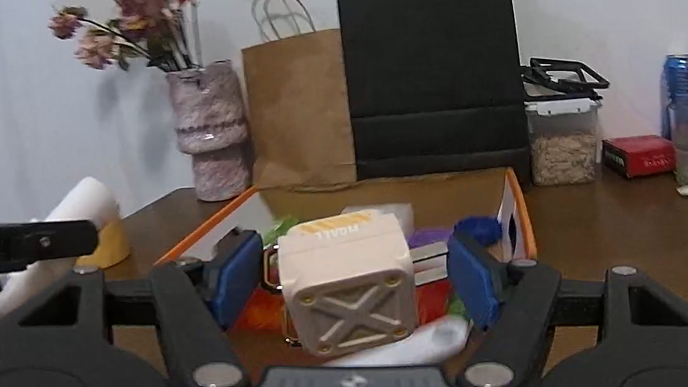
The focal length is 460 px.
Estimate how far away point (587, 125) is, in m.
0.590
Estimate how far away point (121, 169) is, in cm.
100.4
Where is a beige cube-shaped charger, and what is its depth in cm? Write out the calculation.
Position in the image: (346, 269)
Endpoints: (284, 299), (412, 265)
Size in the image = sqrt((412 - 284)**2 + (299 - 265)**2) = 132 px
Real size ~ 3.7 cm
Distance from the camera = focal length * real size / size in the image = 460 * 3.7 / 132 = 12.9 cm
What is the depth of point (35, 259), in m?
0.150
